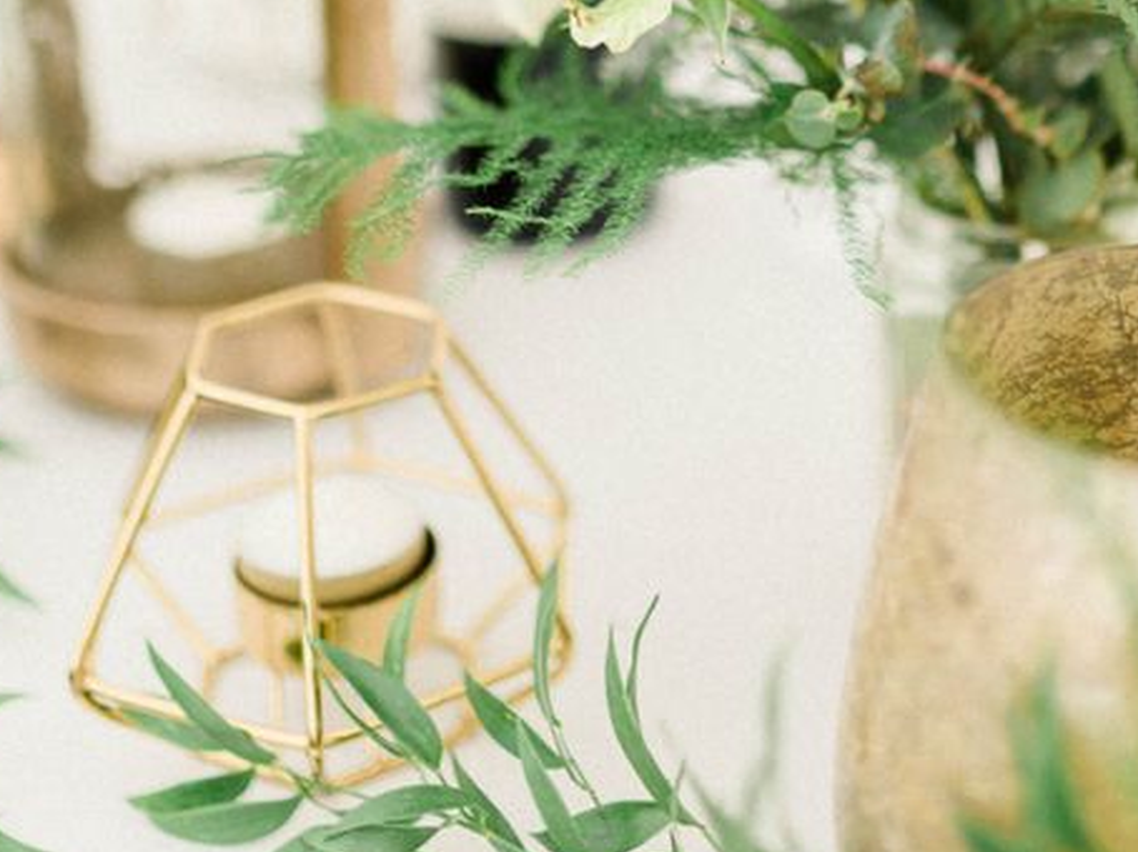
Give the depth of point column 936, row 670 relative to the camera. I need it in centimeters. 48
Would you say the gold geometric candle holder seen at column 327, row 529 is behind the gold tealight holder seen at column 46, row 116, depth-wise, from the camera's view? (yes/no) No
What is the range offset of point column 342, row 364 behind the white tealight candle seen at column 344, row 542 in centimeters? 10
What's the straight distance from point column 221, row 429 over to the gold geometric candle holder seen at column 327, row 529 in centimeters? 12
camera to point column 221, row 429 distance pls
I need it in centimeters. 73
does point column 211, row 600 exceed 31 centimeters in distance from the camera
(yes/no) Yes
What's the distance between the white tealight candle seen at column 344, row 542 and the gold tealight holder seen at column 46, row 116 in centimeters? 20
